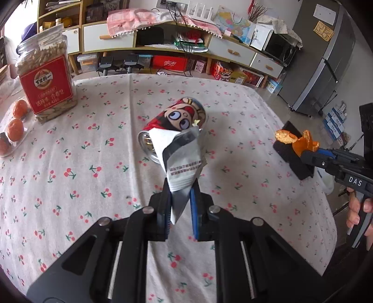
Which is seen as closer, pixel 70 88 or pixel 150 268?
pixel 150 268

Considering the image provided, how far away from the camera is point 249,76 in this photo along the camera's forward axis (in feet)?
4.064

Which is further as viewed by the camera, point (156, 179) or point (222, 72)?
point (222, 72)

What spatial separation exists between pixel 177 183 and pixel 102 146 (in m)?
0.125

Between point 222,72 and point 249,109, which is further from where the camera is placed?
point 222,72

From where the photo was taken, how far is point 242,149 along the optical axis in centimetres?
22.3

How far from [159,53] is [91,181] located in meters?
1.106

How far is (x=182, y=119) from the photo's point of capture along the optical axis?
0.160m

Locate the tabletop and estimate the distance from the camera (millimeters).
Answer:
(98, 144), 164 millimeters

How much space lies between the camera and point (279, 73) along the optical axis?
3.906ft

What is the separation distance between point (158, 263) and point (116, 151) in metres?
0.136

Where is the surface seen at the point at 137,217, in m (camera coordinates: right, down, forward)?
(-0.023, 0.037, 0.067)

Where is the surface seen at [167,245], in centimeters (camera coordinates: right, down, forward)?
(-1.3, 9.8, 11.7)

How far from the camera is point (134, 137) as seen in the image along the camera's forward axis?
0.184m

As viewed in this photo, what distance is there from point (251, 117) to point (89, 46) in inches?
42.03

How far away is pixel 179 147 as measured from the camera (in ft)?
0.287

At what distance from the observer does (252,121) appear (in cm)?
28.0

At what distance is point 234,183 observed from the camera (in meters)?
0.181
